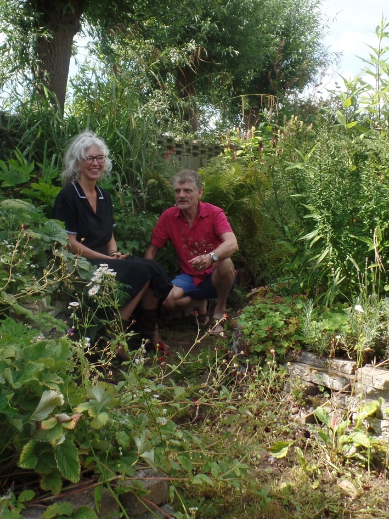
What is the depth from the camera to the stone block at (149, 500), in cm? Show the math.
Edge pixels: (119, 497), (169, 497)
Real size parallel to the image plane ≈ 18.1 cm
Size in the image = 169 - 119 = 50 px
Focal length ≈ 590 px
Distance = focal length · real size / size in the image = 590 · 18.1 / 50 = 213.6 cm
